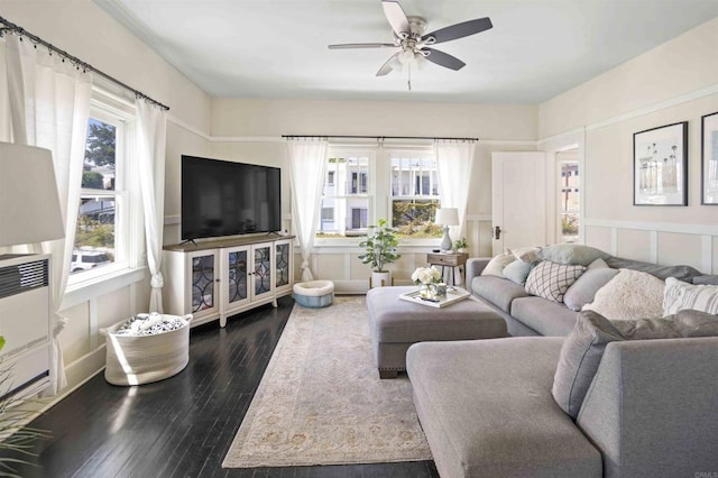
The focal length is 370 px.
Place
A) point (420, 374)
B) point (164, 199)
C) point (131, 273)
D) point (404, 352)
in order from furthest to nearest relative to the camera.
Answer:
1. point (164, 199)
2. point (131, 273)
3. point (404, 352)
4. point (420, 374)

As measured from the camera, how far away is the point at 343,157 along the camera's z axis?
17.6 feet

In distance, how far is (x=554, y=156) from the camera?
5.27 metres

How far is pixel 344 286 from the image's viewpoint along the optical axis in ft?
17.6

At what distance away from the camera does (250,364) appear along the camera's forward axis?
9.76 feet

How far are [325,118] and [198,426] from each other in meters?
4.17

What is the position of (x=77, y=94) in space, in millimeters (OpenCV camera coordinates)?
(-1843, -945, 2426)

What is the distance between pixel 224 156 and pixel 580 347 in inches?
192

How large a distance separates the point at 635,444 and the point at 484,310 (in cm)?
164

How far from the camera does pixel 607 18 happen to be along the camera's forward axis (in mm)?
2916

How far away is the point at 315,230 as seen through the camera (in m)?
5.22

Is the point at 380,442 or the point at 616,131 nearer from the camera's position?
the point at 380,442

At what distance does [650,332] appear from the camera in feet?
4.42

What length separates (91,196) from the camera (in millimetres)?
2879

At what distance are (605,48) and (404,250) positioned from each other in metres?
3.21

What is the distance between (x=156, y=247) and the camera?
134 inches

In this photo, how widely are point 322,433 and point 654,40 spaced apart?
4.17 m

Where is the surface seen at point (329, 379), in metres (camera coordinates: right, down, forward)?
(-0.21, 1.02, 2.67)

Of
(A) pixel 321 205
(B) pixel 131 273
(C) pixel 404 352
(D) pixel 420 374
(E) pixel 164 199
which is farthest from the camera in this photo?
(A) pixel 321 205

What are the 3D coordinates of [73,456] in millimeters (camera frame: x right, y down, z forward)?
(-1424, 1083, 1845)

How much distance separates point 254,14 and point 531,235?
4.40 meters

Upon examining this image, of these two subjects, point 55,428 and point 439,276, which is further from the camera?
point 439,276

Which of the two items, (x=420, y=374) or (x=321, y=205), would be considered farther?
(x=321, y=205)
